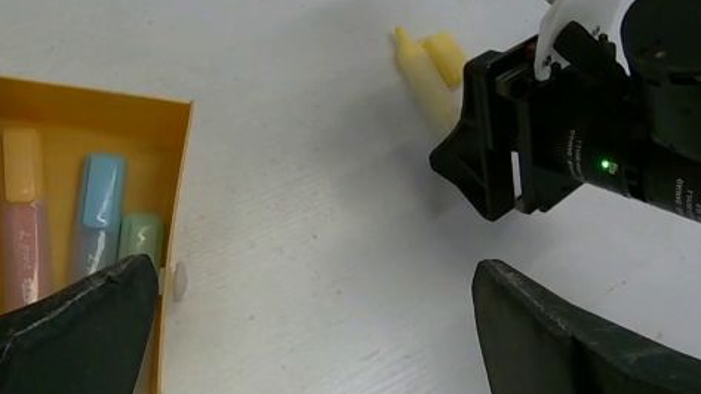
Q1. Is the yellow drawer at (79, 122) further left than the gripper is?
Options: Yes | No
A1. Yes

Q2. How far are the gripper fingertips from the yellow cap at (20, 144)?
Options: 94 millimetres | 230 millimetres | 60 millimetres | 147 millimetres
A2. 230 millimetres

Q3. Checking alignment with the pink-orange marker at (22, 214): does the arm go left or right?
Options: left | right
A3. left

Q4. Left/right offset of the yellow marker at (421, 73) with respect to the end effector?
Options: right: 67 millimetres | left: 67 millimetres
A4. right: 67 millimetres

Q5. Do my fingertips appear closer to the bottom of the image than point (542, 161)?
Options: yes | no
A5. yes

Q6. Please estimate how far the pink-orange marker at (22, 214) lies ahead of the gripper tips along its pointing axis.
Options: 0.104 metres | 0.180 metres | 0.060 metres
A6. 0.104 metres

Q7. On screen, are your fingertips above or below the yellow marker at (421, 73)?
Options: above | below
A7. below

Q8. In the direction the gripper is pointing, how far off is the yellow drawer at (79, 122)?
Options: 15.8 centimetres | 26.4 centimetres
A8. 15.8 centimetres

